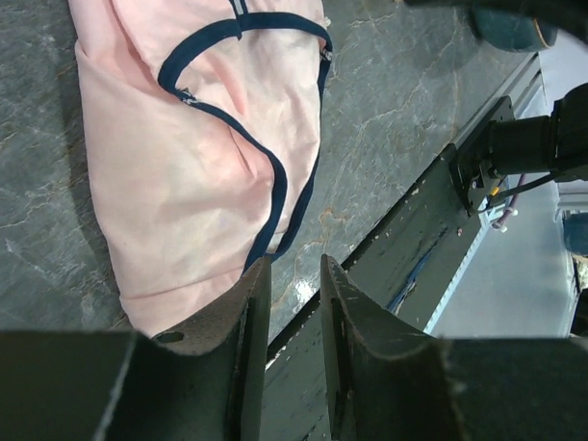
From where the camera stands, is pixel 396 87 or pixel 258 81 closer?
pixel 258 81

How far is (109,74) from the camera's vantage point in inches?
5.59

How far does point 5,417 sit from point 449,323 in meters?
0.410

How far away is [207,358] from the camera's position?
5.3 centimetres

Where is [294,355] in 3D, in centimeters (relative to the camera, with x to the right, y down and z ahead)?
(0.1, 8.5, 23.7)

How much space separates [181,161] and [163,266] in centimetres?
4.8

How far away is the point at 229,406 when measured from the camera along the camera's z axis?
67mm

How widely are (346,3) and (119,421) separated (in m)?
0.299

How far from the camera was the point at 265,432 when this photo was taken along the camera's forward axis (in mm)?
219

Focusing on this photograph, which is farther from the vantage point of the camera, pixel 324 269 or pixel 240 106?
pixel 240 106

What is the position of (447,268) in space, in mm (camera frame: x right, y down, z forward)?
(156, 48, 379)

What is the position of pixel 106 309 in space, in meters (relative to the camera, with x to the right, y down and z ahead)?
(-0.080, 0.038, 0.161)

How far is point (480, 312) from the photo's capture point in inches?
17.37

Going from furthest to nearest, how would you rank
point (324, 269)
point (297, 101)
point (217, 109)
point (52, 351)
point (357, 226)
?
point (357, 226) > point (297, 101) > point (217, 109) > point (324, 269) > point (52, 351)

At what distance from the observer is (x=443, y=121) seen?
378 mm

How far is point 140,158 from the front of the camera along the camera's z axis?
0.158m

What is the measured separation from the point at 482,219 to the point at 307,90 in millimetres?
320

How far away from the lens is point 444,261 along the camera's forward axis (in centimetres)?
37.2

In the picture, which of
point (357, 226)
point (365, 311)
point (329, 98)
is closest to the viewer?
point (365, 311)

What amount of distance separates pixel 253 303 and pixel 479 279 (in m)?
0.413

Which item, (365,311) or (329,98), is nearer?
(365,311)

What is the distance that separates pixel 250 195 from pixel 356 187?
10.5 cm

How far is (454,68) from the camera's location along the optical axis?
0.395 metres
